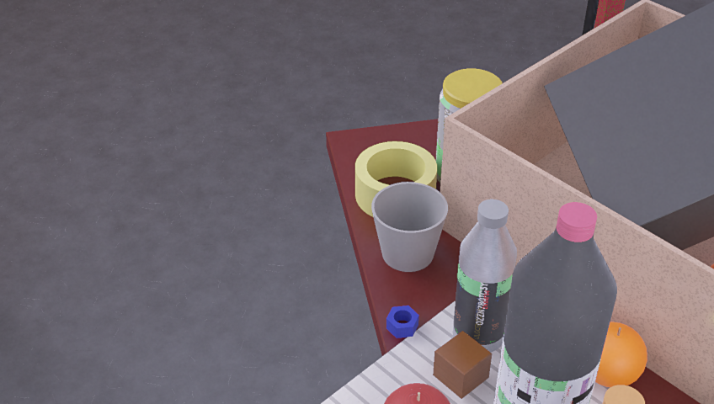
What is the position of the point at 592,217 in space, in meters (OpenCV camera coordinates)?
(0.186, 0.012, 0.743)

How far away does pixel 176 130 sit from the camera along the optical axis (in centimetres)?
261.1

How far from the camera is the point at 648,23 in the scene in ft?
4.237

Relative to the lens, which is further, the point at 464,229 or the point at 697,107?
the point at 464,229

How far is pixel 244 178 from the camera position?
245.2cm

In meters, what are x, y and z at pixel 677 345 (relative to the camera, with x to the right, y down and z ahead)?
(0.331, 0.148, 0.971)

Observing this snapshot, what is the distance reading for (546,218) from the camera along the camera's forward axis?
103.1cm

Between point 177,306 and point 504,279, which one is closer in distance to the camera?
point 504,279

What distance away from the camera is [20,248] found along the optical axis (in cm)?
226.2

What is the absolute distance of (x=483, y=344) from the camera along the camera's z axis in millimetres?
1027

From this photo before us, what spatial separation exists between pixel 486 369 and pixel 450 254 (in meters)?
0.197

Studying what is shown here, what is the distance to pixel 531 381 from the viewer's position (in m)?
0.826

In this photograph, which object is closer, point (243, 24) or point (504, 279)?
point (504, 279)

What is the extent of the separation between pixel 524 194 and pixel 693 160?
180 mm

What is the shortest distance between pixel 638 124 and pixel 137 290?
1.403m

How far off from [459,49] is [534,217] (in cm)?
193.7

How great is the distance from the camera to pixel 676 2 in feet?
10.232
